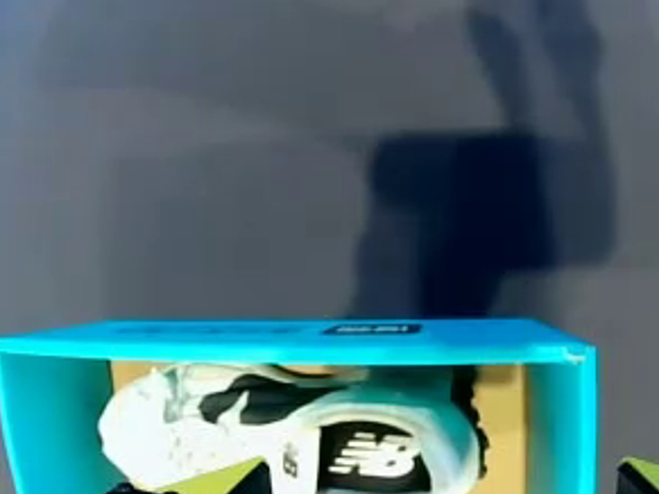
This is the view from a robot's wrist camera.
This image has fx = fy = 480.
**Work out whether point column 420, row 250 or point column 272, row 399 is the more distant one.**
point column 420, row 250

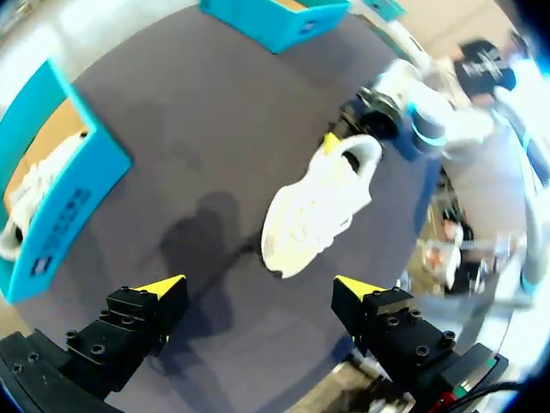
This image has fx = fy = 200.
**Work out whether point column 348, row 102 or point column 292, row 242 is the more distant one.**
point column 348, row 102

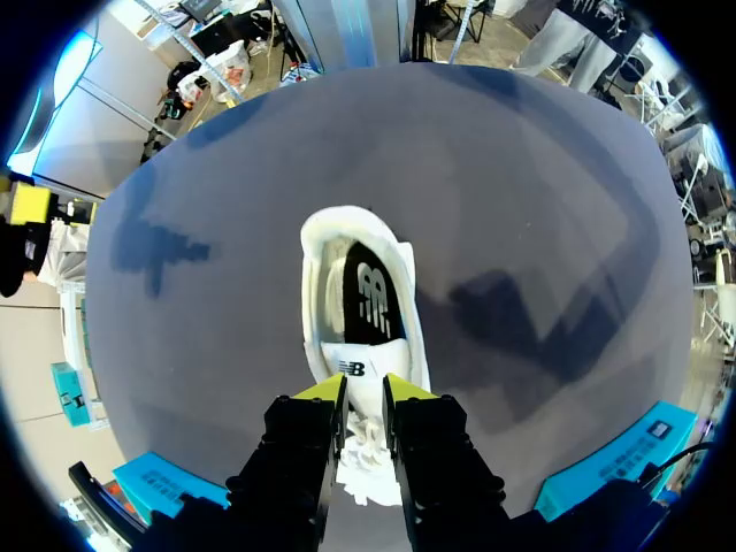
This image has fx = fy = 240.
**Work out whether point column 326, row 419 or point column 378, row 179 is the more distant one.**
point column 378, row 179

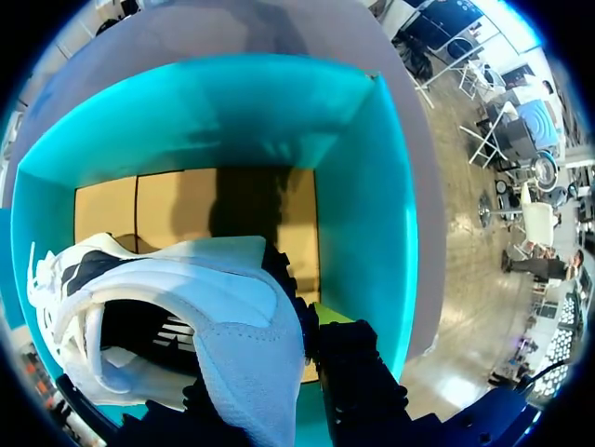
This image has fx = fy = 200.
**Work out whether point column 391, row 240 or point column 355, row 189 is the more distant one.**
point column 355, row 189

